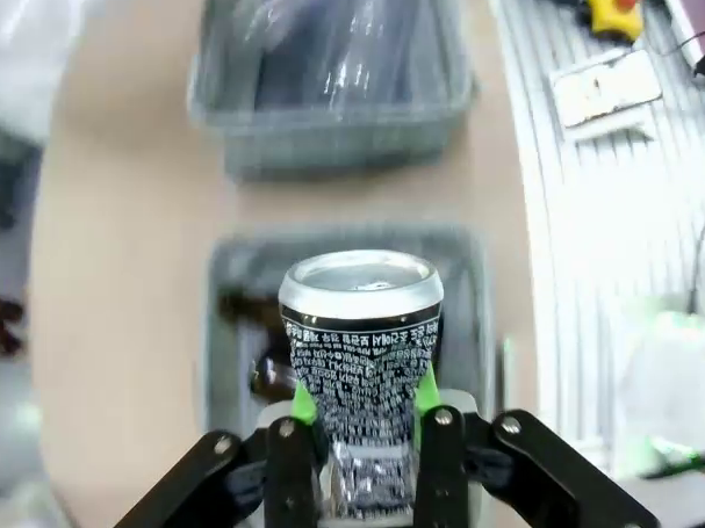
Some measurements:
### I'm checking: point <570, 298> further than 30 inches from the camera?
No

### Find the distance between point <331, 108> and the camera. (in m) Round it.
0.40 metres

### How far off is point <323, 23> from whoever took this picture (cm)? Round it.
41 centimetres

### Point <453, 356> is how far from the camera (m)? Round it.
0.37 metres

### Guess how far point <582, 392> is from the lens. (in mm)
469 millimetres

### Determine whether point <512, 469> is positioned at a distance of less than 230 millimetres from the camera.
Yes

